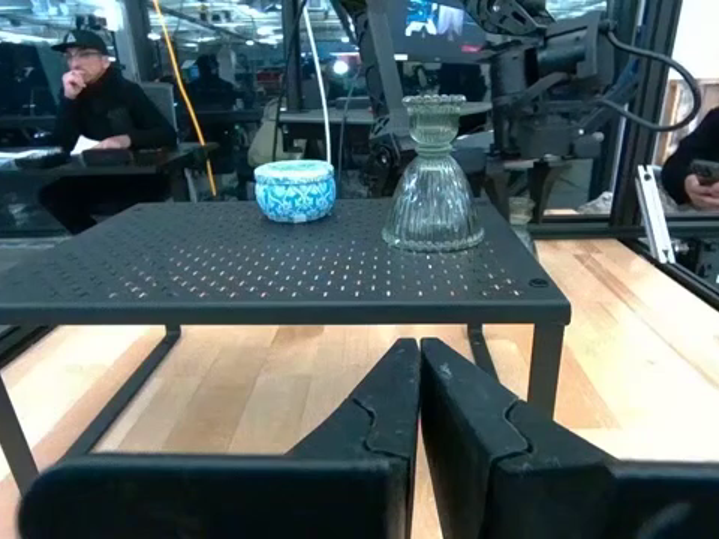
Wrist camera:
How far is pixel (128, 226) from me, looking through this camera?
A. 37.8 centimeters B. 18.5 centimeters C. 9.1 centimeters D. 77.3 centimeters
A. 37.8 centimeters
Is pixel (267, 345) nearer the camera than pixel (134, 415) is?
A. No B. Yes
A. No
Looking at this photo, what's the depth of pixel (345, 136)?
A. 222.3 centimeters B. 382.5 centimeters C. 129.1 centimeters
C. 129.1 centimeters
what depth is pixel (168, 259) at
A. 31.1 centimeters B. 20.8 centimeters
A. 31.1 centimeters
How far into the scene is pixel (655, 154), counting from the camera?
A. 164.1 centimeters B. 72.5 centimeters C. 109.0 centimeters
B. 72.5 centimeters
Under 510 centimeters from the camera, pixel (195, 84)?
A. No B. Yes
B. Yes
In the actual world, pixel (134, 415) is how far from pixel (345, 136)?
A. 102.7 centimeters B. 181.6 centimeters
A. 102.7 centimeters
